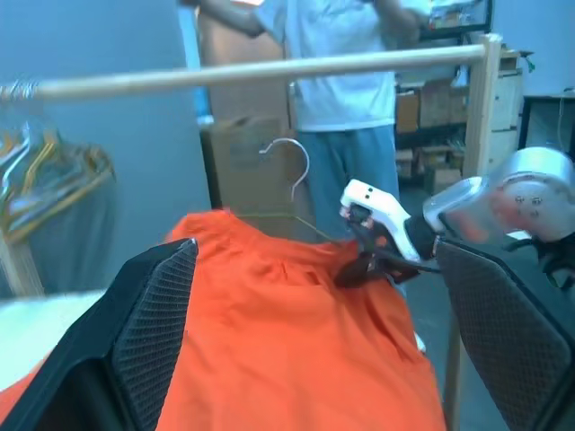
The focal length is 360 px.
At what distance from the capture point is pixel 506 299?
0.072 m

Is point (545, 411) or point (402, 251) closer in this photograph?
point (545, 411)

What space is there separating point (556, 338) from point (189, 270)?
0.083 m

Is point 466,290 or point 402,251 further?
point 402,251

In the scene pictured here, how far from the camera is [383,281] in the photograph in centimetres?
42.5

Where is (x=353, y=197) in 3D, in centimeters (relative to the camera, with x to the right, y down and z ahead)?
(7.4, -2.3, 41.0)

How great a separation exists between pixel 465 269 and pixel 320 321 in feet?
1.030

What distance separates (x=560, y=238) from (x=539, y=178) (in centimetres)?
5.7

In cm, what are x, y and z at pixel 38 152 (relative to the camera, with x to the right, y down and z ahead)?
(-44.3, -11.6, 62.0)

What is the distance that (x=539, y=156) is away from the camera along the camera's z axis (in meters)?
0.311

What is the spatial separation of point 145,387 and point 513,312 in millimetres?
74

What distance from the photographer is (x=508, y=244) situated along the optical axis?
0.325 meters

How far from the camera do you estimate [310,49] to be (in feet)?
3.238

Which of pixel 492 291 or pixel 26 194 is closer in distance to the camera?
pixel 492 291

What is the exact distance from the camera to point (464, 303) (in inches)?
3.55

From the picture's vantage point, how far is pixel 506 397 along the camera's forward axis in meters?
0.074

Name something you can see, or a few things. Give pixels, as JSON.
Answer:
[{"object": "person", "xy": [333, 80]}]

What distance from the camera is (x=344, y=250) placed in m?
0.470
